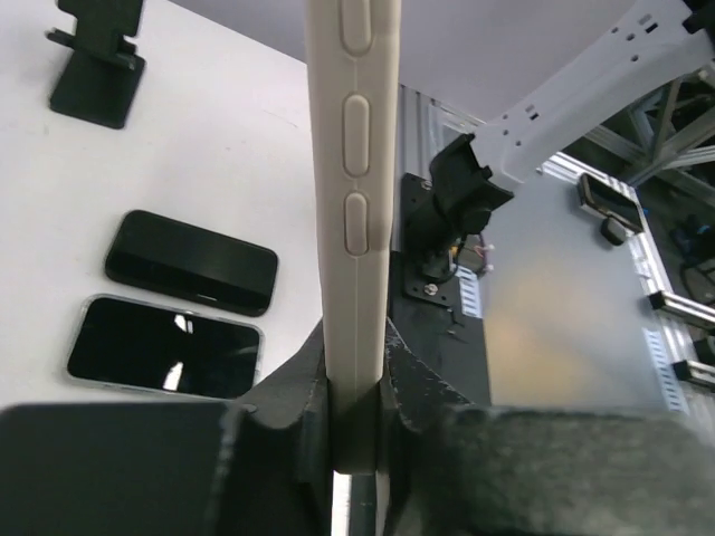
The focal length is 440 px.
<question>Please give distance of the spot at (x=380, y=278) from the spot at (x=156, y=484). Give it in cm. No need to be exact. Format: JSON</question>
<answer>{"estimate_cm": 5}</answer>
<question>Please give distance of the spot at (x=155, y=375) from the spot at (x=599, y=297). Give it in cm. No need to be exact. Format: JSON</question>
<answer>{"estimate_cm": 65}</answer>
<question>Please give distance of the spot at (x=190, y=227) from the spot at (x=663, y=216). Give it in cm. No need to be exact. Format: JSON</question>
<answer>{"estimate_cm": 304}</answer>
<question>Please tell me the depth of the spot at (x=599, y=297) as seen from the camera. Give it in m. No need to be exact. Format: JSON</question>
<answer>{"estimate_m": 0.70}</answer>
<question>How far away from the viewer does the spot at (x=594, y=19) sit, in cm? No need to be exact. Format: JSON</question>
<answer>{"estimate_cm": 63}</answer>
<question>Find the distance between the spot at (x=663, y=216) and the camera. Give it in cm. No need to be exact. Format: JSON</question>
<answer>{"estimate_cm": 266}</answer>
